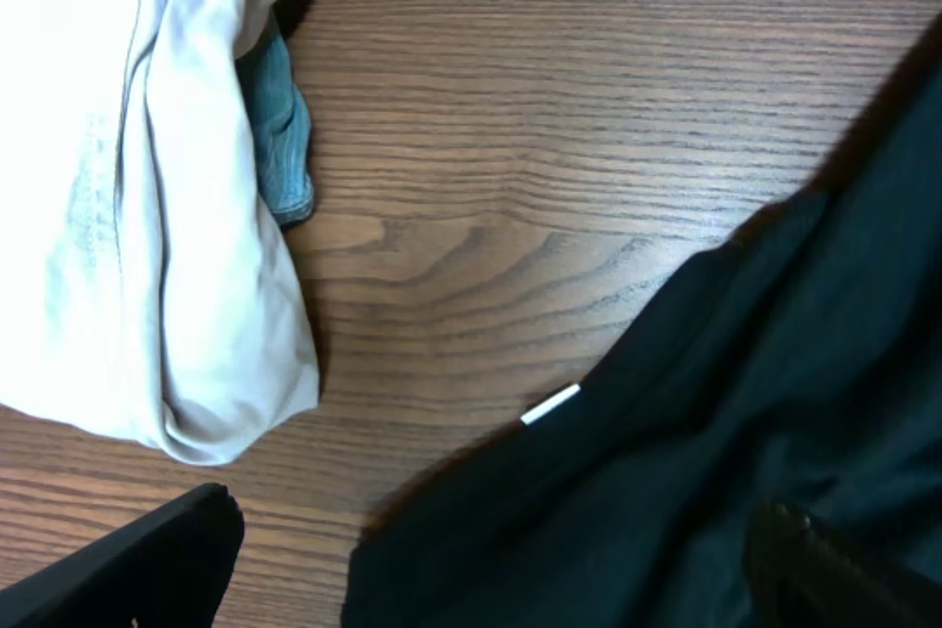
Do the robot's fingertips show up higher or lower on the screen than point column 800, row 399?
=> lower
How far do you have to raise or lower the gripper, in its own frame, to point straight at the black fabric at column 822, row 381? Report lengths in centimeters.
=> 3.5 down
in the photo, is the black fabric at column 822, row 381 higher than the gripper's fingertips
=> yes
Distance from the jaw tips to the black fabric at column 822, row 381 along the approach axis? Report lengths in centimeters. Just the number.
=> 9.6
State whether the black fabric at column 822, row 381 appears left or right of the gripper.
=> right
